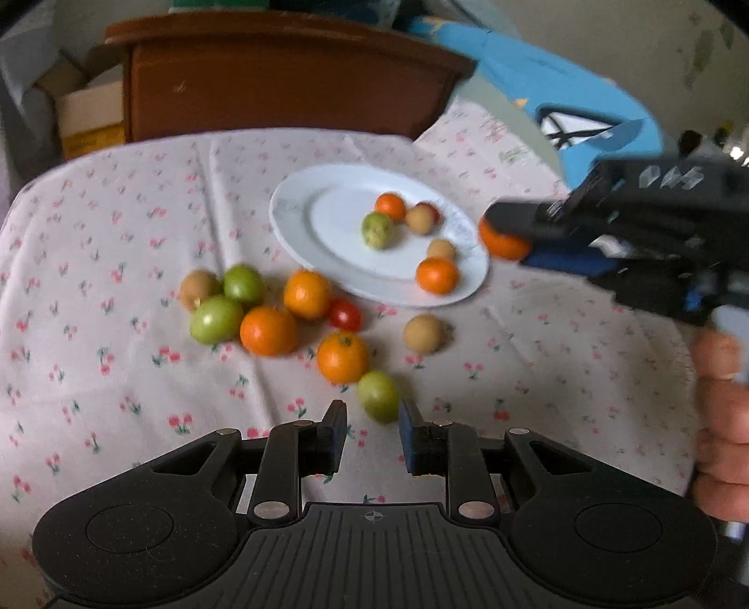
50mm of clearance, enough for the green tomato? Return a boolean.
true
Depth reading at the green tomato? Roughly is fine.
188mm
